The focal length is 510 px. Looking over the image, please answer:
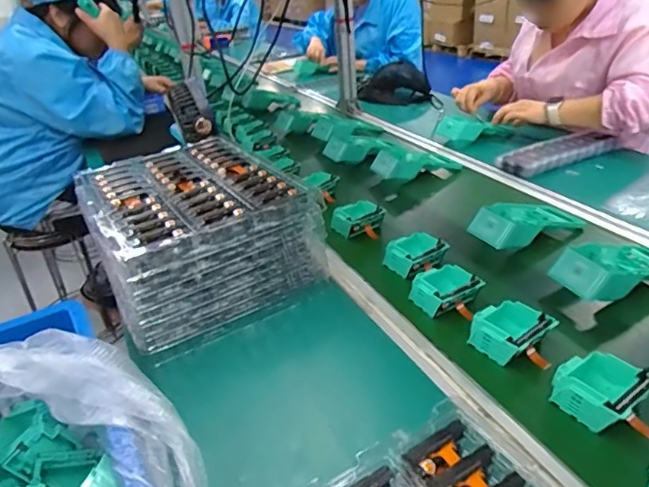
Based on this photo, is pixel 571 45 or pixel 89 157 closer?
pixel 571 45

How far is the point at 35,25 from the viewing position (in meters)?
1.404

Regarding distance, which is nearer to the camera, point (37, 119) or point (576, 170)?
point (576, 170)

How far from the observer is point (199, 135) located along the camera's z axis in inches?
39.32

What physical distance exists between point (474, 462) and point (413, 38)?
1890 mm

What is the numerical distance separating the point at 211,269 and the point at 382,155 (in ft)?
1.845

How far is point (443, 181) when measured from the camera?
1099mm

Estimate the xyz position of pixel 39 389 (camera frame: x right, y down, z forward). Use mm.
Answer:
(-302, 154, 542)

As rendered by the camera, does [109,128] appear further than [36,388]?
Yes

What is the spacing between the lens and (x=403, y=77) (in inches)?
65.38

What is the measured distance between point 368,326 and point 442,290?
4.40 inches

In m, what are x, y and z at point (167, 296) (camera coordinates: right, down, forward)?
(-0.195, 0.066, 0.637)

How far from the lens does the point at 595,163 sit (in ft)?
3.591

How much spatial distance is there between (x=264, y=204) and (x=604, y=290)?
46.1 centimetres

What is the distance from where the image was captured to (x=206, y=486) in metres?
0.469

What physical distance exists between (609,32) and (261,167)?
881 millimetres

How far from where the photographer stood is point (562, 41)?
124.1 cm

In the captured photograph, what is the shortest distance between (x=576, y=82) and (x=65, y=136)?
4.459 ft

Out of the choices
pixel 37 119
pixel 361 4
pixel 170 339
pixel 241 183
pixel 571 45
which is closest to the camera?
pixel 170 339

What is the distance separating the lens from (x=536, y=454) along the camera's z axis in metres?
0.484

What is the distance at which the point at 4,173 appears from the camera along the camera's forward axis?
1.454 metres

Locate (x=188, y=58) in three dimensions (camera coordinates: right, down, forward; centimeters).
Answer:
(-33.6, -45.8, 126.2)

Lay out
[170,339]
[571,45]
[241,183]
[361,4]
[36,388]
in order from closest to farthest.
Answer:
[36,388]
[170,339]
[241,183]
[571,45]
[361,4]
